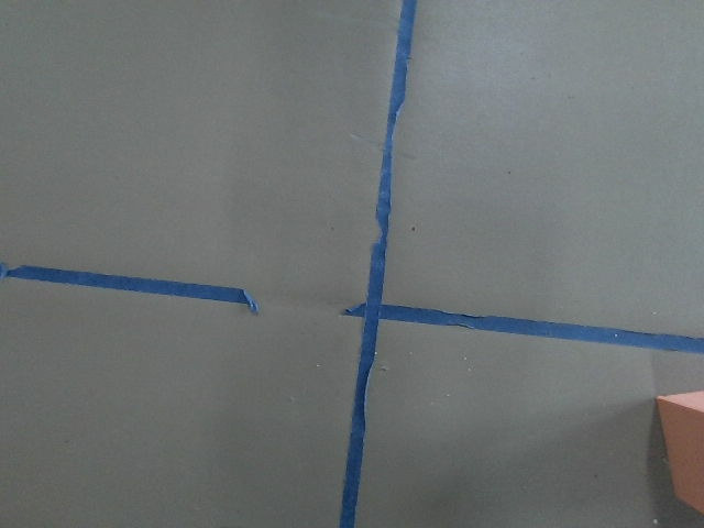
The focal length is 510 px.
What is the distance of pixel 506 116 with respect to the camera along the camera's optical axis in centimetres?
34.1

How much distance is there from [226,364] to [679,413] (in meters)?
0.279

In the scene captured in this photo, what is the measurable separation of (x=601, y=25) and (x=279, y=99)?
22.3cm

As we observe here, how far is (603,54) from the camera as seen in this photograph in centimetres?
33.9

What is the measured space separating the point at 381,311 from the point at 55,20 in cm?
32.8

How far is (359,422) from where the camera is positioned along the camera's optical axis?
1.089 feet

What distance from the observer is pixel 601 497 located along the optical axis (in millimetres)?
313

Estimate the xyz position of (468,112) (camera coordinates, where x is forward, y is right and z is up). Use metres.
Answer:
(0.344, 0.078, 0.101)

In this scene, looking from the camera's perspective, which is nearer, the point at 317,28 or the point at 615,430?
the point at 615,430

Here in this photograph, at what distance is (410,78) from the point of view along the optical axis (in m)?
0.350

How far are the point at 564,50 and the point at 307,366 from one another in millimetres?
274

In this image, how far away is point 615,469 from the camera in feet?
1.030

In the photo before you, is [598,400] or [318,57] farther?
[318,57]

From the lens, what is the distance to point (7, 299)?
365 mm

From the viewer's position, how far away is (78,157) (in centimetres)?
36.9

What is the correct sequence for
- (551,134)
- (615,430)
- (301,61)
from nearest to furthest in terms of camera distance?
(615,430), (551,134), (301,61)

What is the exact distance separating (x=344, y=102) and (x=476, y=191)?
0.110 m

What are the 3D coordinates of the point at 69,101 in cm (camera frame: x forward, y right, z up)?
(37.4, -20.9, 11.9)

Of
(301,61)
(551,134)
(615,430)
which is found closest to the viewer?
(615,430)

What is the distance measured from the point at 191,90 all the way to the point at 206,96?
12 millimetres

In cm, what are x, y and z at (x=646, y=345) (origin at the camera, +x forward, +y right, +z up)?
(31.9, 18.4, -5.3)

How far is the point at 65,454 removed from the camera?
35.0 centimetres

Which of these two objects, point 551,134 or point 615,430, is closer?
point 615,430
